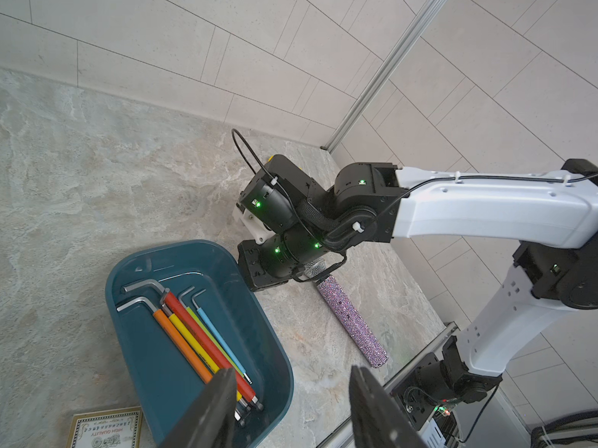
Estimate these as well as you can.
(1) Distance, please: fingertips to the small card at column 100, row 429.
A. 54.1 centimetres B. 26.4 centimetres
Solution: B
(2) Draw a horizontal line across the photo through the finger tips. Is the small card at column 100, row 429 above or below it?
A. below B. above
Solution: A
